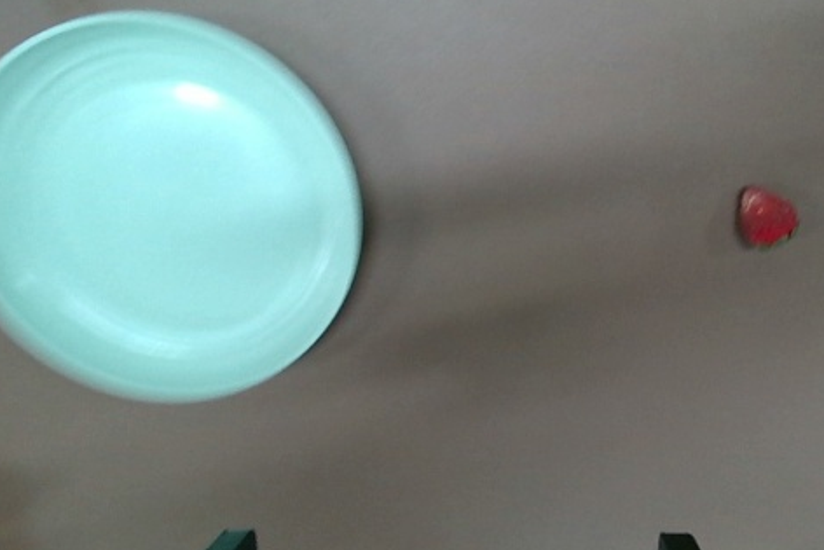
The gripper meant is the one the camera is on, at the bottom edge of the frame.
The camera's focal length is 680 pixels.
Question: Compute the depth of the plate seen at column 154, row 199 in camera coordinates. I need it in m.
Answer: roughly 0.361 m

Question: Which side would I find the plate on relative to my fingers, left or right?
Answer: left

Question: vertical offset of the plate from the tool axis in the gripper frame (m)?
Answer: up: 0.093 m

